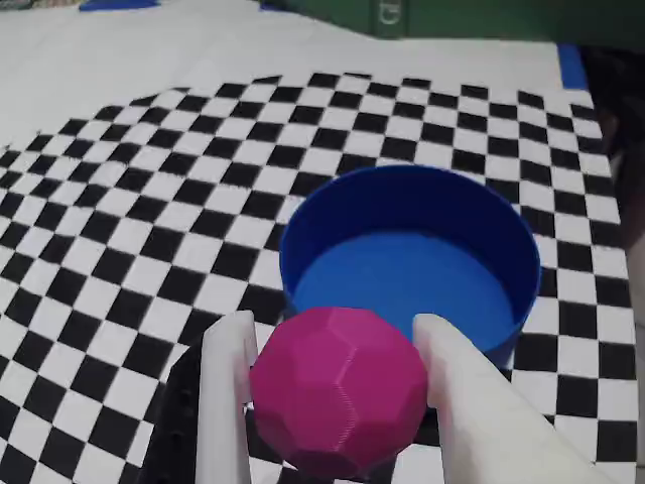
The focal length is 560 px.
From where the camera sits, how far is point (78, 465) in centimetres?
17.7

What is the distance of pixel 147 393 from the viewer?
0.205 meters

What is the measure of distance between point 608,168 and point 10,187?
1.262 ft

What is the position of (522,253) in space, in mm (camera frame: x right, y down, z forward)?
(67, 6, 225)

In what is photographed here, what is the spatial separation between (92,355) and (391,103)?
0.784 feet

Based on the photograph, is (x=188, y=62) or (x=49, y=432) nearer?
(x=49, y=432)

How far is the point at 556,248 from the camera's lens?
268 millimetres

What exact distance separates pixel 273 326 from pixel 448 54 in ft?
0.889

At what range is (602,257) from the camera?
26.4cm

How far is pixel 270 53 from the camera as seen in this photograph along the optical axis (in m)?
0.395

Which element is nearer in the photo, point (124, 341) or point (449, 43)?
point (124, 341)

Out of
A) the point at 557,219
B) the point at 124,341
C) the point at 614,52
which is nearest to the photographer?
the point at 124,341

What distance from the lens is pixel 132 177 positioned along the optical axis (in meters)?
0.292

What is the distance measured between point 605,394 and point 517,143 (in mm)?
174

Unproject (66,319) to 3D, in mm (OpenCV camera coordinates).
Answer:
(-141, 39, 226)

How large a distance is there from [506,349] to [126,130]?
10.52 inches

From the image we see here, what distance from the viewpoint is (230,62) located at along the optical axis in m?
0.386

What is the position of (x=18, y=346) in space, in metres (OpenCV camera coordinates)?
(-0.166, 0.052, 0.211)

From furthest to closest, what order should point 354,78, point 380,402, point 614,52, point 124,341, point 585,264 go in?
point 614,52 > point 354,78 > point 585,264 > point 124,341 > point 380,402

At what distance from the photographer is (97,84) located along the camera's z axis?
0.368m

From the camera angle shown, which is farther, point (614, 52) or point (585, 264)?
point (614, 52)

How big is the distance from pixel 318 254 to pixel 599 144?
8.10 inches

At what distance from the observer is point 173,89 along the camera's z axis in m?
0.359
